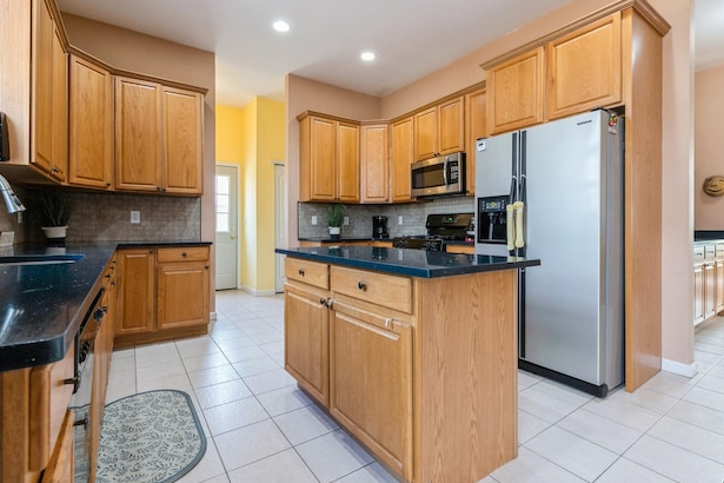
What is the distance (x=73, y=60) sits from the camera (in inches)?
110

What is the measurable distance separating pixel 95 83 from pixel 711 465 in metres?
4.68

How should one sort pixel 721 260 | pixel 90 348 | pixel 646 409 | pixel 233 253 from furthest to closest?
pixel 233 253 > pixel 721 260 > pixel 646 409 > pixel 90 348

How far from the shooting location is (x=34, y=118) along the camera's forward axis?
6.31 feet

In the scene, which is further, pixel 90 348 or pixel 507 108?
pixel 507 108

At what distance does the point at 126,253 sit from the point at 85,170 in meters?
0.75

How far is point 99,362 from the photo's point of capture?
1396 mm

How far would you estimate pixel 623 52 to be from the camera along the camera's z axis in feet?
7.28

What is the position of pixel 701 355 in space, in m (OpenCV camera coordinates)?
(2.78, 0.93, 2.88)

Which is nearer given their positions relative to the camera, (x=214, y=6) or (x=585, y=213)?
(x=585, y=213)

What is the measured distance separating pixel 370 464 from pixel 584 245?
1791 mm

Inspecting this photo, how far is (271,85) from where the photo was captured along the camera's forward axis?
193 inches

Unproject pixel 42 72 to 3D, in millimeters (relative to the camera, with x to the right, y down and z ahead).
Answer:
(-1881, -996, 2084)

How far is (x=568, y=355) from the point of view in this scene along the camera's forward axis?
231 cm

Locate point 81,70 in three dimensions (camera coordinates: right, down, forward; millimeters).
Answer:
(-2265, -1385, 2858)

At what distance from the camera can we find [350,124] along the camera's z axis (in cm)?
465

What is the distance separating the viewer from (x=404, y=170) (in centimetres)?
447

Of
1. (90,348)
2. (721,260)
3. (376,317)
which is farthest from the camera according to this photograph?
(721,260)

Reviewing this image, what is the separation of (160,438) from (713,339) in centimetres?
453

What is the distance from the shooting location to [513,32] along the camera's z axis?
3.53 m

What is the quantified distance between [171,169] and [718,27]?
5.57 m

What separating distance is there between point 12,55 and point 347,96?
373 cm
